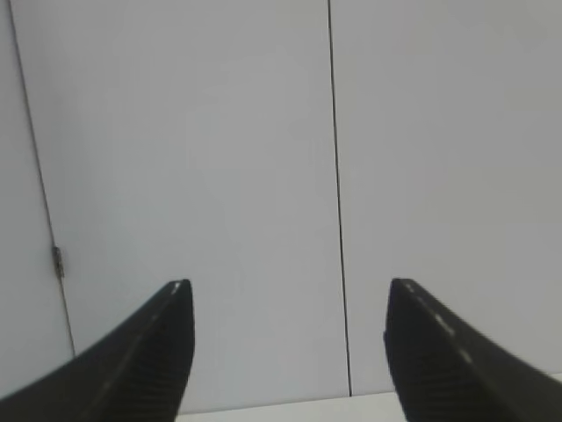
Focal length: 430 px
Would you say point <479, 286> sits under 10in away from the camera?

Nope

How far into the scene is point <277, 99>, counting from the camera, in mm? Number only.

559

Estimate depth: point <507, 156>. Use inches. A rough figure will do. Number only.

23

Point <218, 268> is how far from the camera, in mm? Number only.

605

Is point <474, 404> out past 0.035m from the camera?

Yep

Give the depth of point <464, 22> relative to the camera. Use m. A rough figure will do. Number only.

0.55

